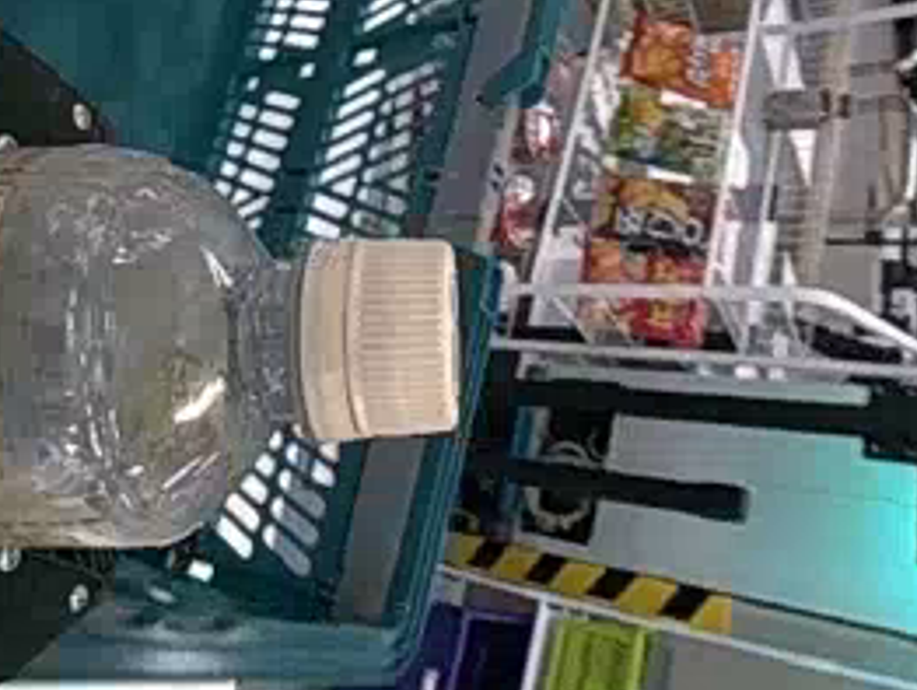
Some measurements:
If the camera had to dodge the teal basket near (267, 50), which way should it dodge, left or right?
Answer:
Right.
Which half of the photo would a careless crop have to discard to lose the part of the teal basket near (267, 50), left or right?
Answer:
Left.
